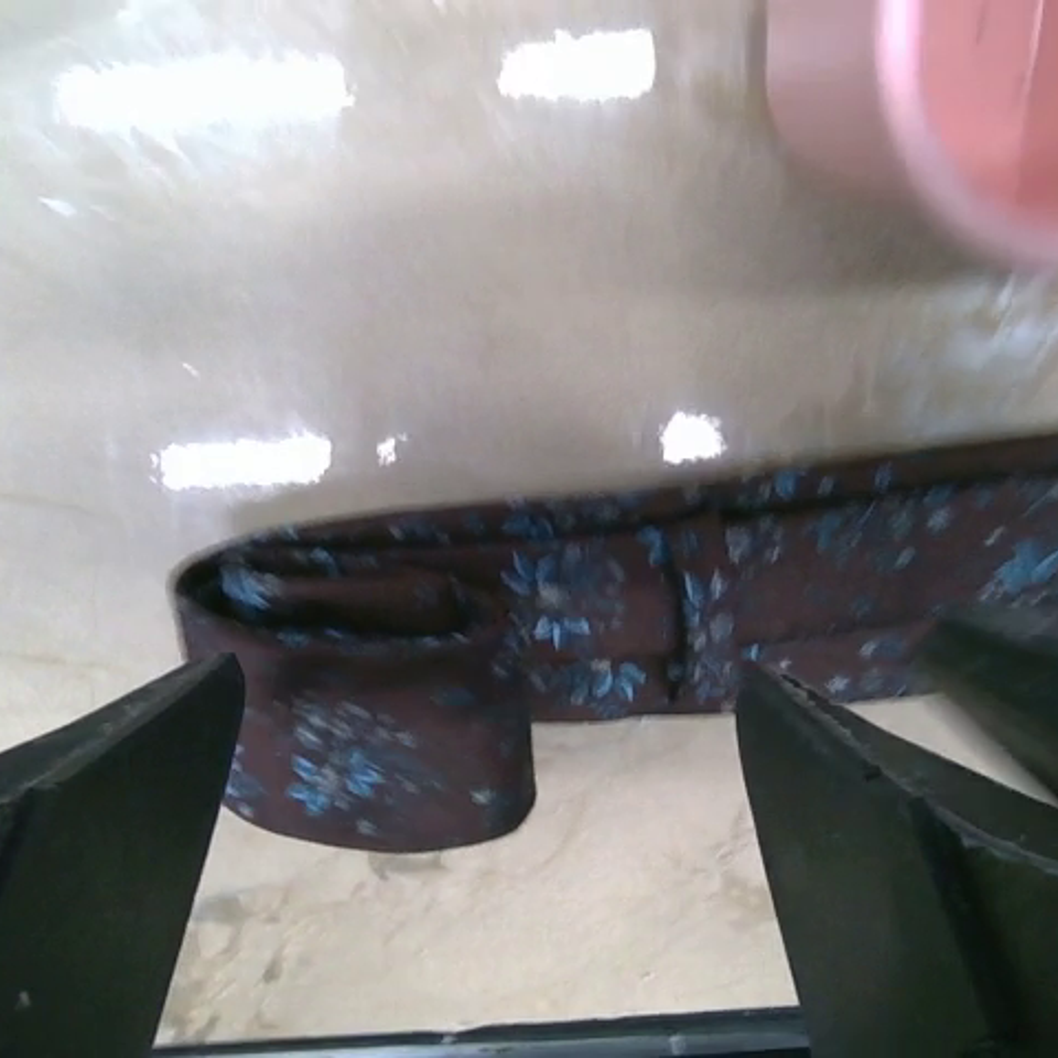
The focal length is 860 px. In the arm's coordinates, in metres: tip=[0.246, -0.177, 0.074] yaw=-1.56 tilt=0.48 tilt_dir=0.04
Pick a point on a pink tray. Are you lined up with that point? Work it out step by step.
Pink tray: at (1050, 126)
Spot straight below the gripper: (494, 588)
Error right in the image ≈ 0.110 m
Error up in the image ≈ 0.093 m
Image right, in the arm's axes = (cos(yaw), sin(yaw)) = (cos(-1.56), sin(-1.56)) = (0.011, -1.000)
Image up, in the arm's axes = (-sin(yaw), cos(yaw)) = (1.000, 0.011)
Move = error right * image right + error up * image up = 0.110 * (0.011, -1.000) + 0.093 * (1.000, 0.011) = (0.094, -0.109) m
Goal = tip + move = (0.246, -0.177) + (0.094, -0.109) = (0.340, -0.286) m
Distance to move = sqrt(0.094^2 + (-0.109)^2) = 0.144 m
Lined up (within 0.02 m)? 0.144 >= 0.02, so no
